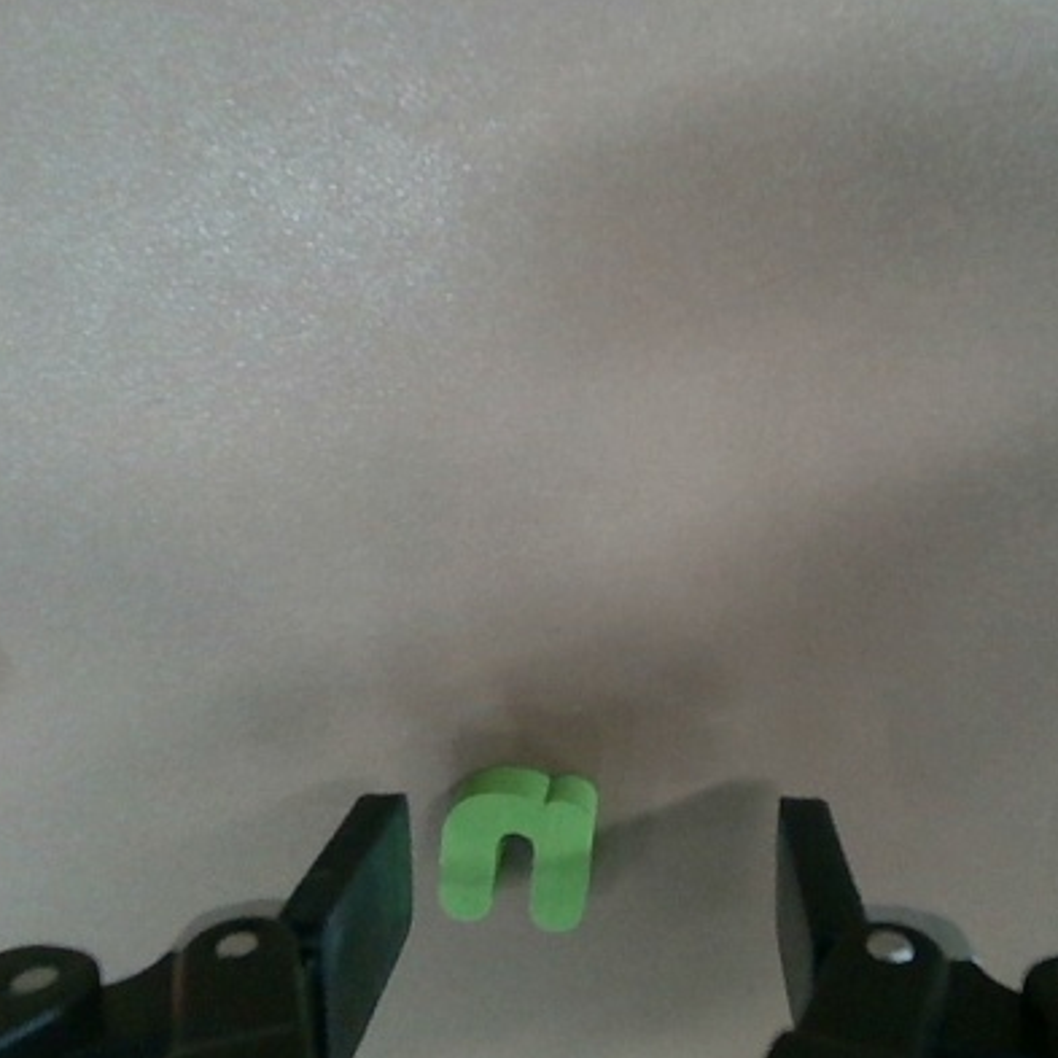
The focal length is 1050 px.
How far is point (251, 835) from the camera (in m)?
0.172
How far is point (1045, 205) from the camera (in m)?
0.143
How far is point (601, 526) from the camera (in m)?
0.156
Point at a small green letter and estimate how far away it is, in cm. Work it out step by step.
Pixel: (504, 800)
Endpoints: (441, 838), (591, 855)
Apparent span = sqrt((591 - 441)^2 + (855 - 838)^2) = 151 px
True span: about 2.4 cm
Depth = focal length * true span / apparent span = 1050 * 2.4 / 151 = 16.7 cm
